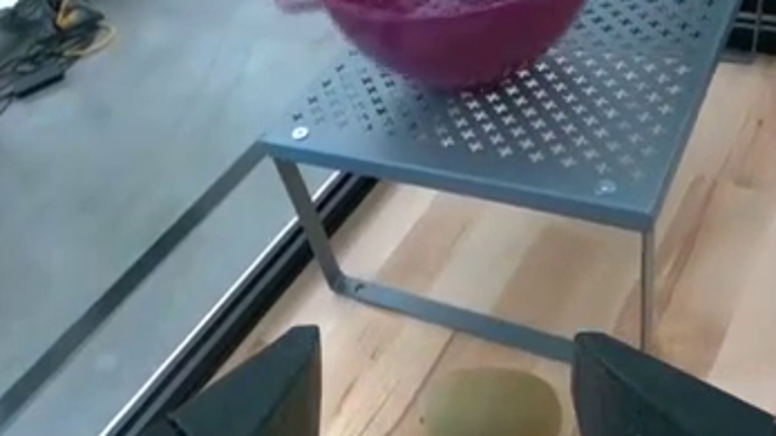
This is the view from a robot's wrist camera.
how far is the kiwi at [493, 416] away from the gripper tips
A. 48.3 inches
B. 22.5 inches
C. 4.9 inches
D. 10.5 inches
D. 10.5 inches
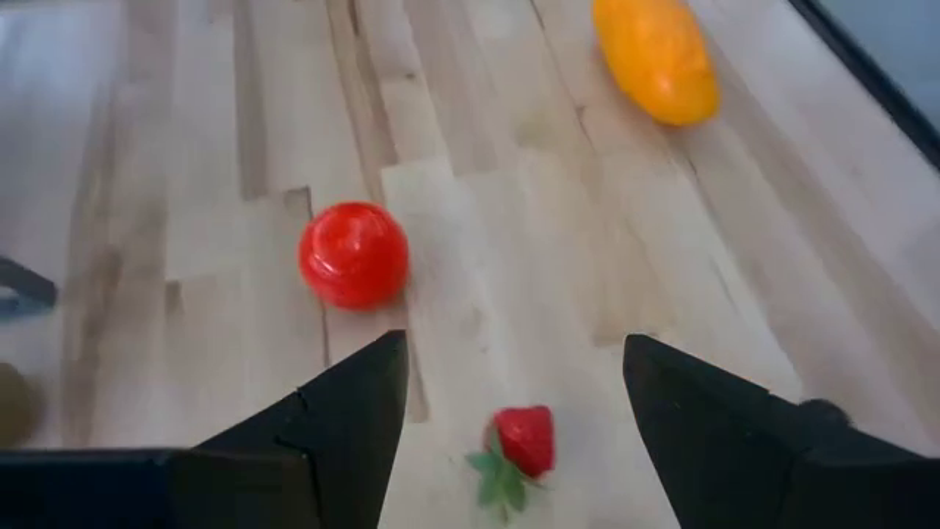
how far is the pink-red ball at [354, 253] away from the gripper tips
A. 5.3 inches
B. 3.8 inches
A. 5.3 inches
